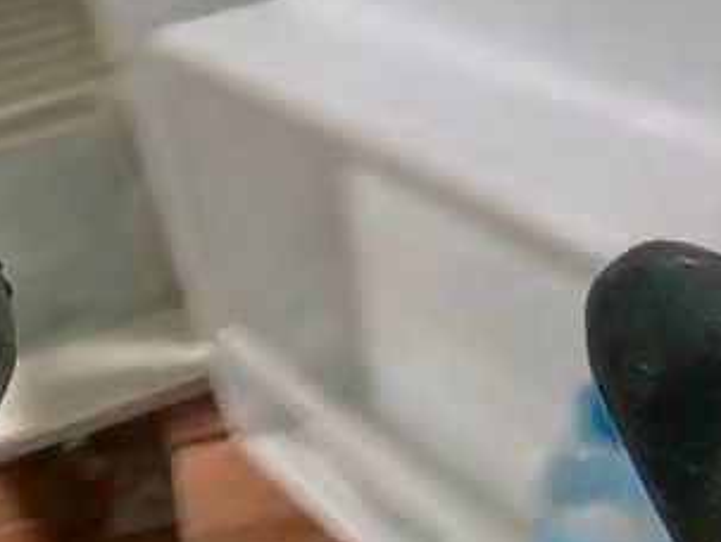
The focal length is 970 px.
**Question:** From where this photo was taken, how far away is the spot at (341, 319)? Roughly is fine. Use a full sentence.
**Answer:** The camera sees the spot at (341, 319) at a depth of 26 inches.

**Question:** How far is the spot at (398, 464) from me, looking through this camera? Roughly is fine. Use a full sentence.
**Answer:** The distance from the camera to the spot at (398, 464) comes out to 25 inches.

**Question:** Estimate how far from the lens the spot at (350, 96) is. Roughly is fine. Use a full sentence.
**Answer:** The spot at (350, 96) sits 16 inches from the camera.

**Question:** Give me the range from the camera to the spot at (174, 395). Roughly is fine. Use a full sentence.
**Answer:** The scene depth at the spot at (174, 395) is 33 inches.

